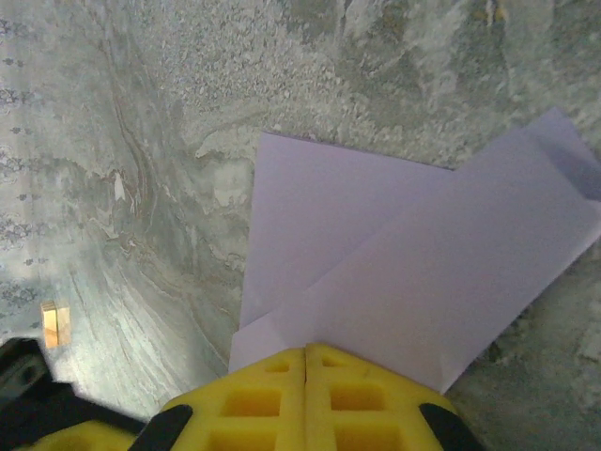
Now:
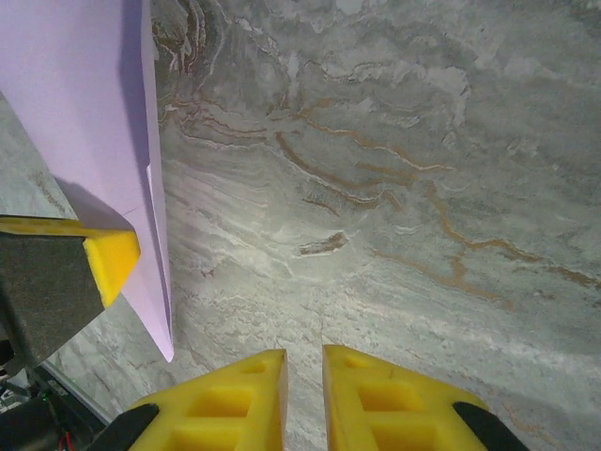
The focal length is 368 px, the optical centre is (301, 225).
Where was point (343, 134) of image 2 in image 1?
[225, 314]
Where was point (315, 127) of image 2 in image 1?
[209, 299]
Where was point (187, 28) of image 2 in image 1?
[138, 181]
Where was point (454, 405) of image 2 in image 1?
on the gripper
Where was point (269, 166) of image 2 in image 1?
[186, 322]
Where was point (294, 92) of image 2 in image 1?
[195, 261]
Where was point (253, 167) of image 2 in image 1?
[176, 318]
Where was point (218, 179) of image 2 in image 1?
[158, 319]
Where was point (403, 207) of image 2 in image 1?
hidden
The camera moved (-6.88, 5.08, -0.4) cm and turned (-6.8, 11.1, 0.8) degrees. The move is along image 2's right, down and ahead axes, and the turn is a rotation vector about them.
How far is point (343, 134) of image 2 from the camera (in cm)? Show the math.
Match in image 1: (225, 314)
Lens distortion: small
With the camera's turn undone = (225, 314) rotated by (6.8, -11.1, -0.8) degrees = (150, 274)
Parallax in x = 150 − 343 = -193 px
Pixels from centre = 150 − 301 = -151 px
Depth = (focal length × move right − pixels from centre × move ahead) / parallax = (368 × (-6.88) − (-151) × (-0.4)) / (-193) = (-2531.84 − 60.4) / (-193) = -2592.24 / (-193) = 13.4 cm
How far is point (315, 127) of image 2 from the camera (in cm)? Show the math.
Match in image 1: (209, 299)
Lens distortion: small
With the camera's turn undone = (209, 299) rotated by (6.8, -11.1, -0.8) degrees = (132, 260)
Parallax in x = 132 − 315 = -183 px
Pixels from centre = 132 − 301 = -169 px
Depth = (focal length × move right − pixels from centre × move ahead) / parallax = (368 × (-6.88) − (-169) × (-0.4)) / (-183) = (-2531.84 − 67.6) / (-183) = -2599.44 / (-183) = 14.2 cm
